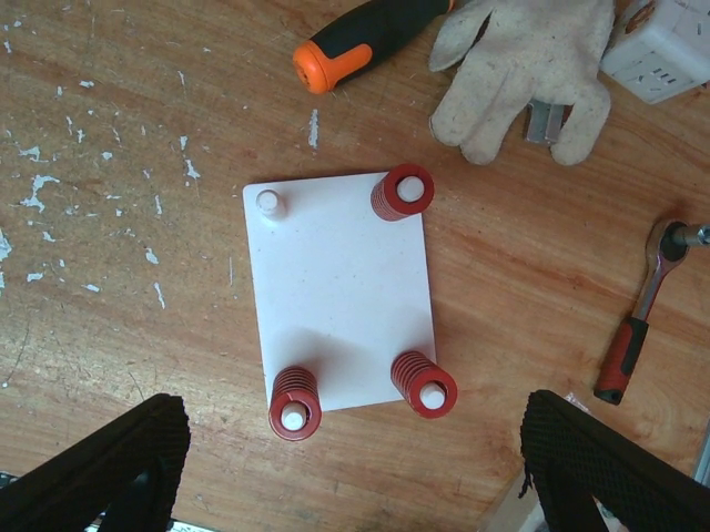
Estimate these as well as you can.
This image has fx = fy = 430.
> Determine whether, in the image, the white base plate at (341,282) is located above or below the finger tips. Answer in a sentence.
In the image, the white base plate at (341,282) is above the finger tips.
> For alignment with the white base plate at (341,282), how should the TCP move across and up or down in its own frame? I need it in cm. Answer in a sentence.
To line the gripper up with the white base plate at (341,282) in its own frame, it should move 1.1 centimeters to the left and 7.2 centimeters down.
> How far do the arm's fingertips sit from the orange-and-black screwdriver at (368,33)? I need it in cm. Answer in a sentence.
From the fingertips, the distance to the orange-and-black screwdriver at (368,33) comes to 25.3 centimeters.
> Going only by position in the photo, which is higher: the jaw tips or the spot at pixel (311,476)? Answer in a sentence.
The jaw tips are higher in the photo.
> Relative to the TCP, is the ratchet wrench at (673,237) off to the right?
yep
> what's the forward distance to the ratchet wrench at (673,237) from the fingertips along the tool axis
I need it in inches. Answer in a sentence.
The axial distance from the jaws to the ratchet wrench at (673,237) is 9.1 inches.
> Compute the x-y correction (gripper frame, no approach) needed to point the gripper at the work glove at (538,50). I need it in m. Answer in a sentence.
To line the gripper up with the work glove at (538,50) in its own frame, it should move 0.115 meters to the right and 0.071 meters up.
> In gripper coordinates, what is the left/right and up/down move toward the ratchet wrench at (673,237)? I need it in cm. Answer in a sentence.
To center the ratchet wrench at (673,237) on the tool axis, the gripper moves 23.9 centimeters to the right and 5.5 centimeters down.
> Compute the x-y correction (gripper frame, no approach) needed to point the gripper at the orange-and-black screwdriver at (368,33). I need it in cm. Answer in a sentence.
The alignment correction needed for the orange-and-black screwdriver at (368,33) in the gripper's own frame is 0.6 centimeters to the right and 8.0 centimeters up.
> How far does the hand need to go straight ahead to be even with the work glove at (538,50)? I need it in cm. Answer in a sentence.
The approach depth from the fingertips to the work glove at (538,50) is about 23.9 centimeters.
